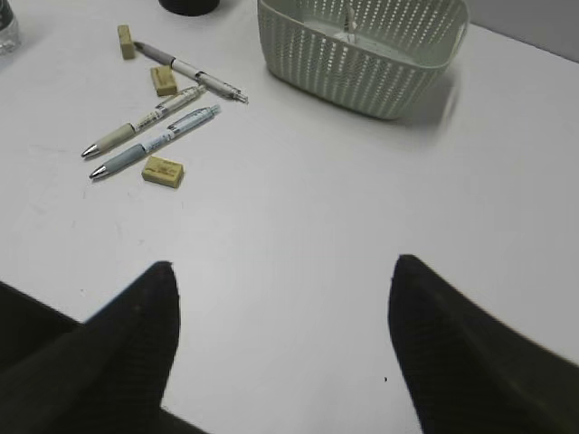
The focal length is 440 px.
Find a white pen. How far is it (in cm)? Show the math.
Pixel: (169, 106)
Edge pixels: (85, 156), (203, 86)
Size in pixels = √((203 − 85)² + (156 − 86)²) = 137 px
True size ≈ 14.1 cm
Distance from the camera = focal length × true size / size in pixels = 440 × 14.1 / 137 = 45.3 cm
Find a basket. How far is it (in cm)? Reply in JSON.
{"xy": [374, 74], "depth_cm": 43.2}
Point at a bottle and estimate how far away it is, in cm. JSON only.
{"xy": [9, 24], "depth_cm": 45.8}
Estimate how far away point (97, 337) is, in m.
0.08
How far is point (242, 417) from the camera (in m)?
0.32
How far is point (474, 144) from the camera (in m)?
0.49
